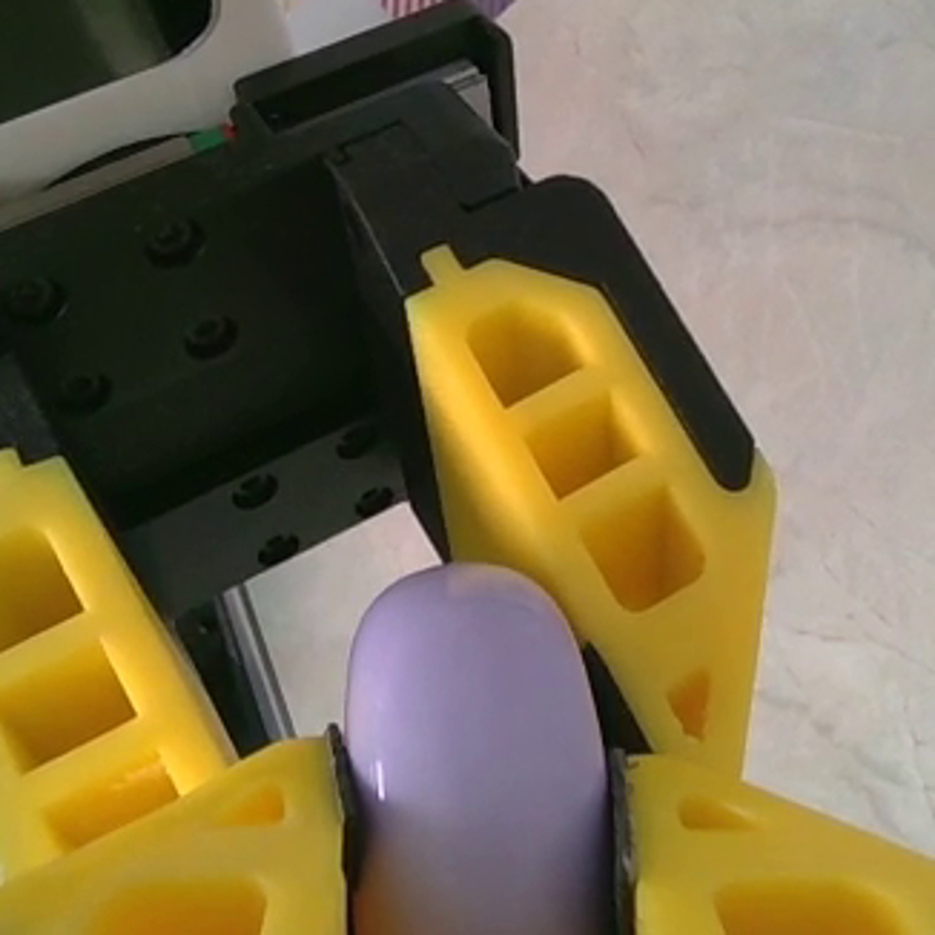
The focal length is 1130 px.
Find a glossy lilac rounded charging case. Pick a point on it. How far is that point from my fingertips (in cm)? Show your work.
Where the fingertips would meet: at (492, 819), depth ≈ 9.3 cm
Glossy lilac rounded charging case: at (474, 681), depth ≈ 8.3 cm
Forward = object depth - fingertip depth = 8.3 - 9.3 = -1.0 cm
Right of the fingertips ≈ -0.1 cm
Down from the fingertips ≈ -1.4 cm
Total distance = sqrt(forward^2 + right^2 + down^2) = sqrt((-1.0)^2 + (-0.1)^2 + (-1.4)^2) = 1.7 cm
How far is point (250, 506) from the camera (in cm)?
15.3
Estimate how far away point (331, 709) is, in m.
0.520
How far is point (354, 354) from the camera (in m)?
0.148
